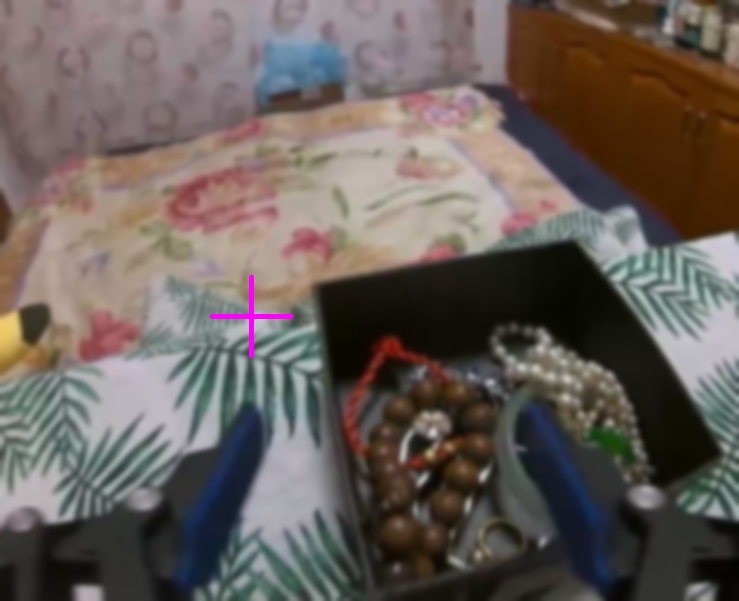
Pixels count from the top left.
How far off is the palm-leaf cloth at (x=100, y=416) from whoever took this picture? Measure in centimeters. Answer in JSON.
{"answer_cm": 21.6}

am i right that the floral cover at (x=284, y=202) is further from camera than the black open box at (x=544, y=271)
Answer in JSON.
{"answer": true}

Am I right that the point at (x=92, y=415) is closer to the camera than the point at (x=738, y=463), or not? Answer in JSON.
{"answer": false}

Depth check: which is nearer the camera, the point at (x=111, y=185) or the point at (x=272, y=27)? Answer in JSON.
{"answer": "point at (x=111, y=185)"}

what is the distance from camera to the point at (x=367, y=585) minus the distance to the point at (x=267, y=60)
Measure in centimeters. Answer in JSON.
{"answer_cm": -158.2}

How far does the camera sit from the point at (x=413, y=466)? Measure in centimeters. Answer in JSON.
{"answer_cm": 16.5}

